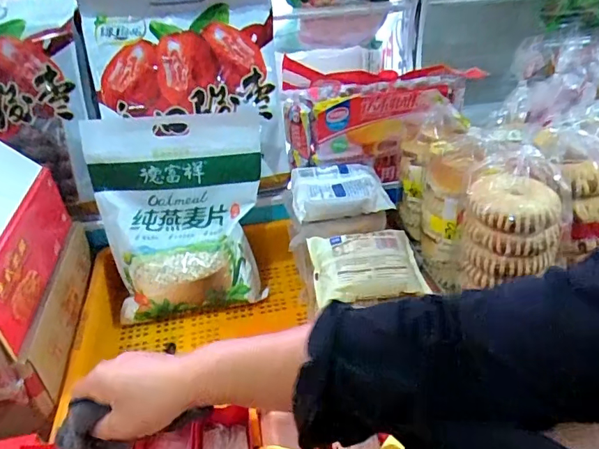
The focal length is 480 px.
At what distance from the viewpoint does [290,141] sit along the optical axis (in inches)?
32.94

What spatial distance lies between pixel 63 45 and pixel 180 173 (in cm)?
26.4

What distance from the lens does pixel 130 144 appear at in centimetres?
79.9

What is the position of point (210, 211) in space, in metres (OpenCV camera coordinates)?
(-0.155, -0.022, 0.837)

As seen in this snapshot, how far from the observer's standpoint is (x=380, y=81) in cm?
78.4

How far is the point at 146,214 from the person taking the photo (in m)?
0.824

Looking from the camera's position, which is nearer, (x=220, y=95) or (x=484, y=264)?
(x=484, y=264)

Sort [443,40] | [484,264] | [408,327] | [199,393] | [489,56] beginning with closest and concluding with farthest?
[408,327]
[199,393]
[484,264]
[443,40]
[489,56]

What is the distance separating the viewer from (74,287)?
2.472ft

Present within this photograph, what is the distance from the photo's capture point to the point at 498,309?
1.028 ft

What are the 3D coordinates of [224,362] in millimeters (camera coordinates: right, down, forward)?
(-59, 110, 384)

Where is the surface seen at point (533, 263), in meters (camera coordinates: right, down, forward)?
(0.287, 0.048, 0.581)

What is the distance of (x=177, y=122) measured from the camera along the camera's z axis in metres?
0.801

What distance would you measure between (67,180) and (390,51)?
690 mm

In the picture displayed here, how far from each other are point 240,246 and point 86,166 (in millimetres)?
287

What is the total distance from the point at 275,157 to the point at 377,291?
0.316 m

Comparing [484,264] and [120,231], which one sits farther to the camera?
[120,231]

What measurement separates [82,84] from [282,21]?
372mm

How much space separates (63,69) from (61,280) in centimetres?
34.0

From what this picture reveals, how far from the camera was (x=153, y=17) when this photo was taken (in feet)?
2.676

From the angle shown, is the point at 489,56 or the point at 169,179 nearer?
the point at 169,179

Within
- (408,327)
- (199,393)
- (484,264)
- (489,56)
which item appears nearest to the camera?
(408,327)

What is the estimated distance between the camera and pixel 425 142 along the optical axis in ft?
2.458
